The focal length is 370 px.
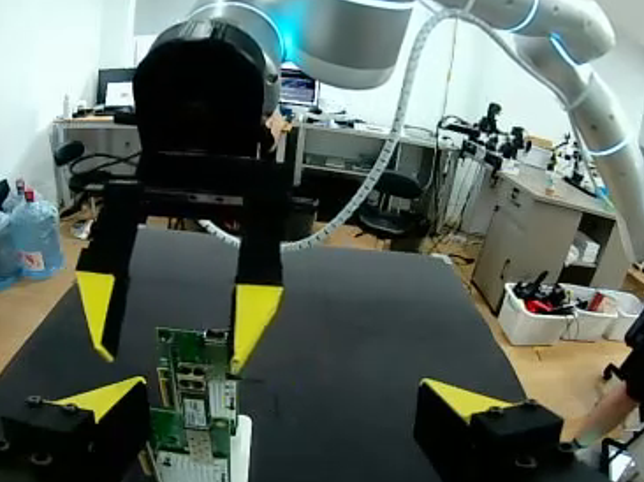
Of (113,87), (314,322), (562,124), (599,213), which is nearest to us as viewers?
(314,322)

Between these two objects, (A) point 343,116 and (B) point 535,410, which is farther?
(A) point 343,116

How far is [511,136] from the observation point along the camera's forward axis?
1948 millimetres

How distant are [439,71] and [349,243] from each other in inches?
64.79

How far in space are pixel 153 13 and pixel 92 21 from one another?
0.54 meters

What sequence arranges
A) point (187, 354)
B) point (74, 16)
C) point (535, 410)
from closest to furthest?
point (535, 410) → point (187, 354) → point (74, 16)

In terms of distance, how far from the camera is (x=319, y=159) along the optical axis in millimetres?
2853

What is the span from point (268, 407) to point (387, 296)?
30.1 centimetres

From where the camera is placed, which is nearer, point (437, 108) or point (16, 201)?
point (16, 201)

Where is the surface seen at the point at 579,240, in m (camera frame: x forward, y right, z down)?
(1.904, 1.617, -0.015)

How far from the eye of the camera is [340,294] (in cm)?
59.4

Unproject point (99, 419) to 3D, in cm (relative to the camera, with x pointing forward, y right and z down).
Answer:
(6.8, -5.1, 4.2)

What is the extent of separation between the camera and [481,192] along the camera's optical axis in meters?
2.70

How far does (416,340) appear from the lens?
51.3 centimetres

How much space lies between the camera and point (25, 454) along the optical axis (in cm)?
4.8

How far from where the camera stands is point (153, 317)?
0.47 meters

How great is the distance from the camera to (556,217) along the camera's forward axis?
171.2 centimetres

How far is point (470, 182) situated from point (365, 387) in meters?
2.71

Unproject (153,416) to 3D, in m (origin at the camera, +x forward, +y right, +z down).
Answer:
(0.184, -0.097, 0.104)

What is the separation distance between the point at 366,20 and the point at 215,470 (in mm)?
339

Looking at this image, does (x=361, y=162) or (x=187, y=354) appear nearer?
(x=187, y=354)

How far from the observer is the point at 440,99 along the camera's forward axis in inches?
111.53

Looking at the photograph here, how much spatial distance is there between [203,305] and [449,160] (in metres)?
2.53
